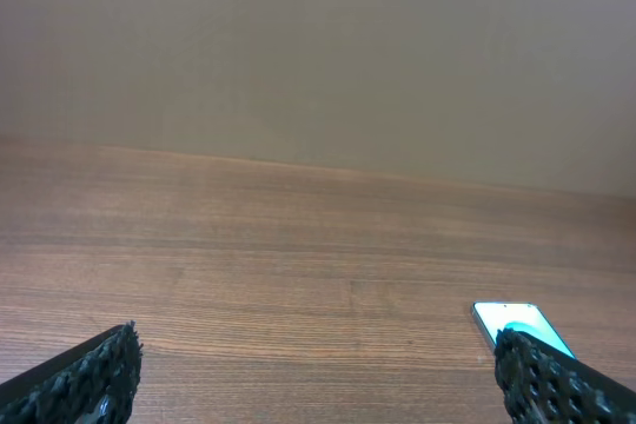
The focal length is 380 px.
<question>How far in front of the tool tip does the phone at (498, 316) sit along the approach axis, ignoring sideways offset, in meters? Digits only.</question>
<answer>0.21</answer>
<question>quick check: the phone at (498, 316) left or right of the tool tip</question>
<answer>right</answer>
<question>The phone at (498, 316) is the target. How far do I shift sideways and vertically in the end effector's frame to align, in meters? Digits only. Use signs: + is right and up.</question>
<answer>(0.17, -0.18)</answer>
